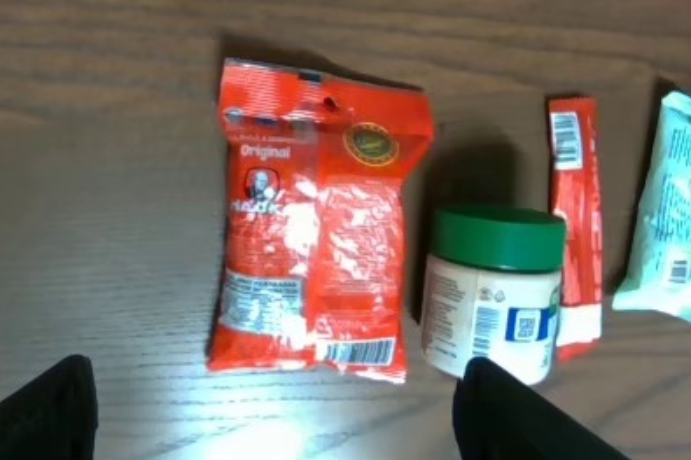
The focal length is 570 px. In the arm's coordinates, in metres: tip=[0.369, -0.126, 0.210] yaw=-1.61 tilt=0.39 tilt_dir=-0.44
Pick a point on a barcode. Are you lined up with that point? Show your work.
Barcode: at (565, 119)
Going straight down, the gripper lands at: (206, 210)
Offset right in the image ≈ 0.206 m
Offset up in the image ≈ 0.051 m
Image right, in the arm's axes = (cos(yaw), sin(yaw)) = (cos(-1.61), sin(-1.61)) = (-0.039, -0.999)
Image up, in the arm's axes = (-sin(yaw), cos(yaw)) = (0.999, -0.039)
Move = offset right × image right + offset up × image up = 0.206 × (-0.039, -0.999) + 0.051 × (0.999, -0.039) = (0.043, -0.208) m
Goal = tip + move = (0.369, -0.126) + (0.043, -0.208) = (0.412, -0.334) m
Length of the move = √(0.043² + (-0.208)²) = 0.212 m
Lined up (within 0.02 m)? 0.212 ≥ 0.02, so no
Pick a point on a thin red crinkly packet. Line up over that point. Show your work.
Thin red crinkly packet: at (328, 135)
Going straight down, the gripper lands at: (206, 210)
Offset right in the image ≈ 0.059 m
Offset up in the image ≈ 0.041 m
Image right, in the arm's axes = (cos(yaw), sin(yaw)) = (cos(-1.61), sin(-1.61)) = (-0.039, -0.999)
Image up, in the arm's axes = (-sin(yaw), cos(yaw)) = (0.999, -0.039)
Move = offset right × image right + offset up × image up = 0.059 × (-0.039, -0.999) + 0.041 × (0.999, -0.039) = (0.039, -0.061) m
Goal = tip + move = (0.369, -0.126) + (0.039, -0.061) = (0.408, -0.187) m
Length of the move = √(0.039² + (-0.061)²) = 0.072 m
Lined up already (within 0.02 m)? 0.072 ≥ 0.02, so no
